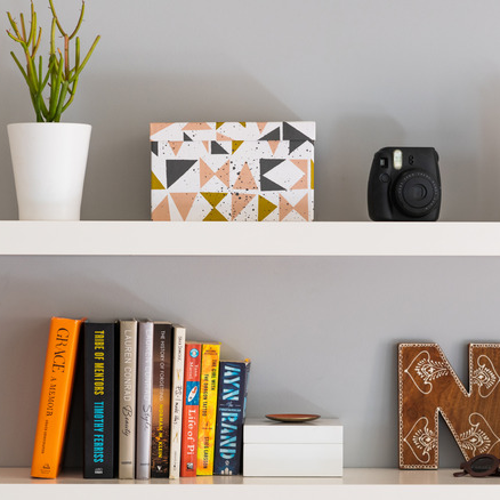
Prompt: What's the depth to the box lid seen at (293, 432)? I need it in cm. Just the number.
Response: 197.7

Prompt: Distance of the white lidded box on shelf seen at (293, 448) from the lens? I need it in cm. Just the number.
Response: 197.4

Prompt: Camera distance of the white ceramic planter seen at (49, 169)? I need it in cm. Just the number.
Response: 193.8

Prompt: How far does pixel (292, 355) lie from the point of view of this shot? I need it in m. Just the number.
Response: 2.076

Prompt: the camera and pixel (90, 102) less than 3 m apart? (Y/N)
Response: Y

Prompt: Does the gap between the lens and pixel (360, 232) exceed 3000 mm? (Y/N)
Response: N

